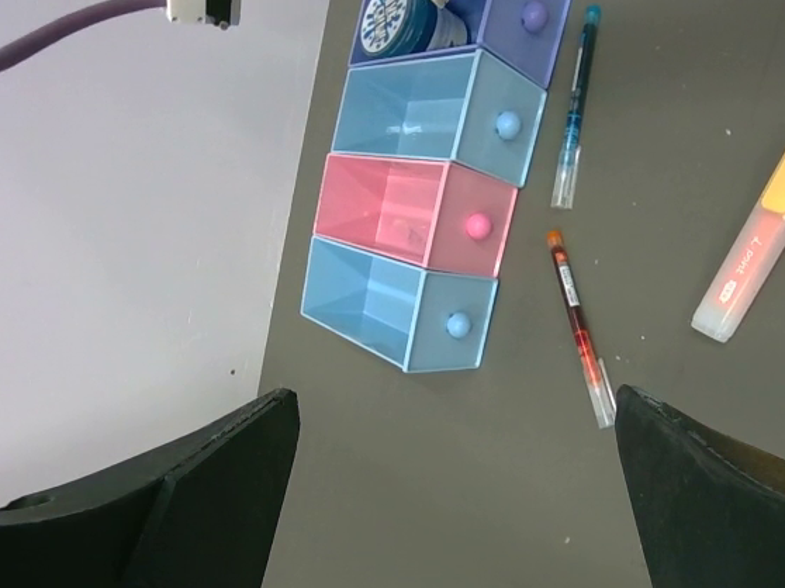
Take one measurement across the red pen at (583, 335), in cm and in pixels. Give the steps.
True size ≈ 14.2 cm
Opposite edges: (552, 230), (610, 426)
Size in the image = sqrt((610 - 552)^2 + (426 - 230)^2) = 204 px
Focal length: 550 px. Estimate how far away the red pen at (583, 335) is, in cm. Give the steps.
Depth = focal length * true size / size in the image = 550 * 14.2 / 204 = 38.3 cm
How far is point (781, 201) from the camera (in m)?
0.283
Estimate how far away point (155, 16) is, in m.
0.538
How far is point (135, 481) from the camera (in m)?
0.085
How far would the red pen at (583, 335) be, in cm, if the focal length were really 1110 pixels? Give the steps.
Depth = focal length * true size / size in the image = 1110 * 14.2 / 204 = 77.3 cm
